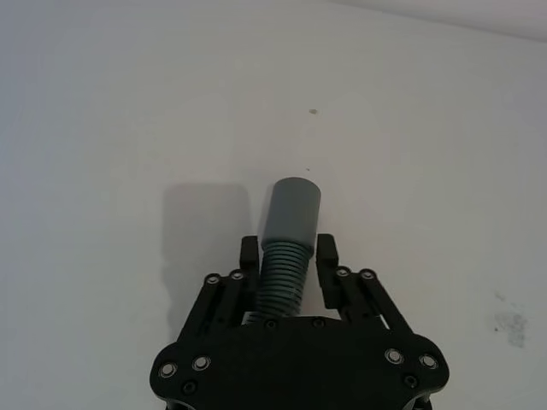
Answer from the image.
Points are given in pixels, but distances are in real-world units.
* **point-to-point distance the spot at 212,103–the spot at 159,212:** 3.5 inches
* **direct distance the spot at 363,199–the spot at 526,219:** 3.9 inches
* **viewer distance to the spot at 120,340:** 6.2 inches
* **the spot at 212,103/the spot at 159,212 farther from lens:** the spot at 212,103
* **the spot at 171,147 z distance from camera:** 8.4 inches
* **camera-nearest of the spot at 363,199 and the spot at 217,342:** the spot at 217,342
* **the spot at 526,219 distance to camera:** 8.0 inches
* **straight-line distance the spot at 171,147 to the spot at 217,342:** 5.5 inches
